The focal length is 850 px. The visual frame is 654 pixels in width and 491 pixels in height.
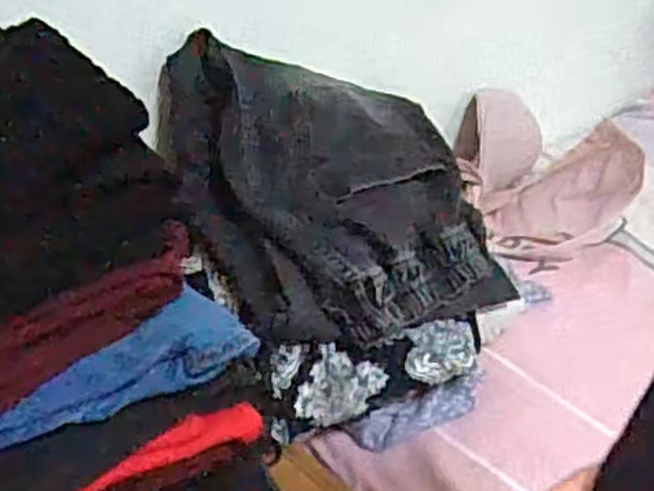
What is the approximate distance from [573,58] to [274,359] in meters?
0.714

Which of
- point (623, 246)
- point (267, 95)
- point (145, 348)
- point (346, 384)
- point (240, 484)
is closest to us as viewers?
point (145, 348)

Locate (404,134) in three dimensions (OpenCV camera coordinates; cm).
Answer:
(7.7, -11.1, 84.8)

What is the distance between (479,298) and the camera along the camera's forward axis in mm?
742

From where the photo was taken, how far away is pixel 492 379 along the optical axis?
78.7 cm

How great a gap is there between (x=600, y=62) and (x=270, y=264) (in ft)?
2.293

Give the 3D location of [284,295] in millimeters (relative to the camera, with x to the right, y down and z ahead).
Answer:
(-35, 41, 699)

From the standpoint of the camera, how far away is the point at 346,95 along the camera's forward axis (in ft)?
2.793

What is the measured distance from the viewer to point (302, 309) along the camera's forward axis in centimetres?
70.1

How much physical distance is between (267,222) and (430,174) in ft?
0.563

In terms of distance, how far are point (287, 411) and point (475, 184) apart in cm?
40.3

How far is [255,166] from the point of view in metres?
0.746

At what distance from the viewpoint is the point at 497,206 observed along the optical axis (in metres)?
1.002

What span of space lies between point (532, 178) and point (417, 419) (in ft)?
1.374

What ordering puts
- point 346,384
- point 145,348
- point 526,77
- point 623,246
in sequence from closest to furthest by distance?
point 145,348 → point 346,384 → point 623,246 → point 526,77

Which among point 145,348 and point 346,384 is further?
point 346,384

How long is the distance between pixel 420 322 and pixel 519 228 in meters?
0.322

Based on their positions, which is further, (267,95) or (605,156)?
(605,156)

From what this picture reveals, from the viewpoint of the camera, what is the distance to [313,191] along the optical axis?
75.1cm

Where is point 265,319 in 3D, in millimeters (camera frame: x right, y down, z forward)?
(-51, 60, 694)

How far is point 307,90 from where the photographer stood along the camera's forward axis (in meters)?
0.823

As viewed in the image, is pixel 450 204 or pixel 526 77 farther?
pixel 526 77

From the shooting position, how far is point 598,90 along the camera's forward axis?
117.9 centimetres
